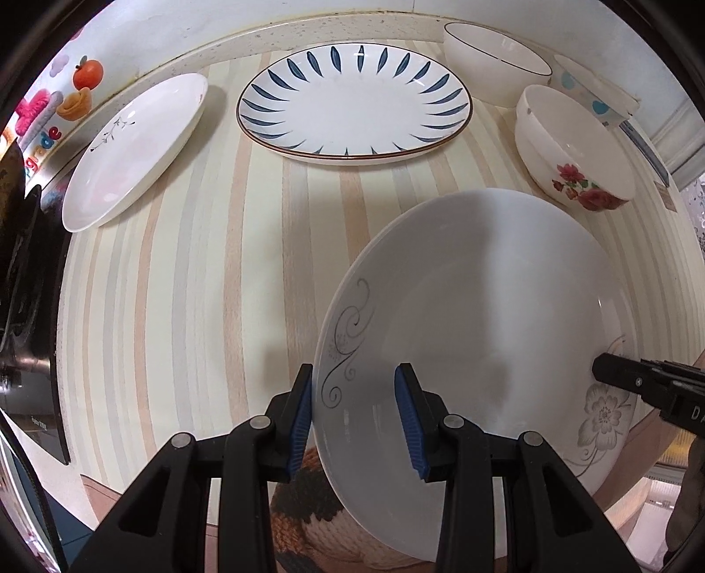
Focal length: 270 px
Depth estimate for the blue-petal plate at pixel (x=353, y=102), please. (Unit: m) That's 0.186 m.
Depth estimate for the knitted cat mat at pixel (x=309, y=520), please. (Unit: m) That's 0.119 m.
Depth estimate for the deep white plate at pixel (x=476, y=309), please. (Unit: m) That's 0.136 m.
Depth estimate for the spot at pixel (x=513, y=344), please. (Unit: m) That's 0.134 m.
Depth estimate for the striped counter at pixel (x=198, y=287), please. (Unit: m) That's 0.152 m.
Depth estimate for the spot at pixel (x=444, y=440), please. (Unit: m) That's 0.066 m.
